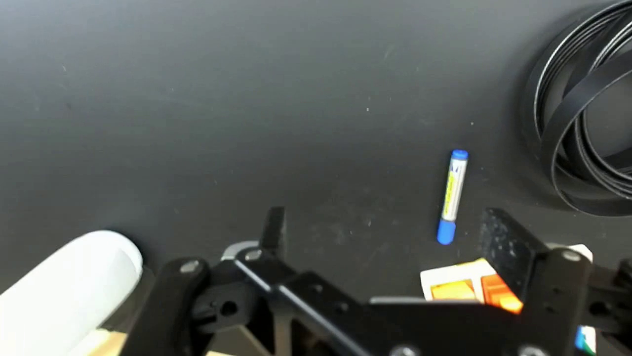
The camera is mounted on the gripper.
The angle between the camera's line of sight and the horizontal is 64°.
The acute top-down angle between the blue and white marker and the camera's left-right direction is 90°.
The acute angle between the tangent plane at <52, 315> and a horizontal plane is 86°.
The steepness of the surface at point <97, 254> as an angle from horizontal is 90°.
